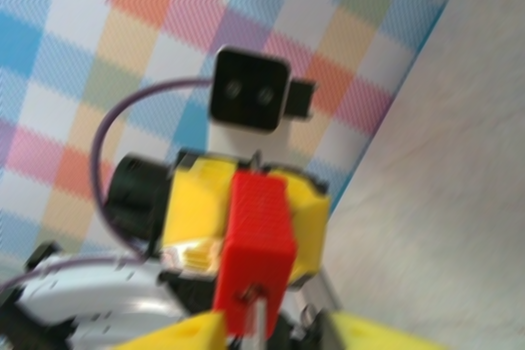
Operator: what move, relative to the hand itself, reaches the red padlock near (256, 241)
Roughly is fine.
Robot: Left 5 mm, up 19 mm, forward 13 mm
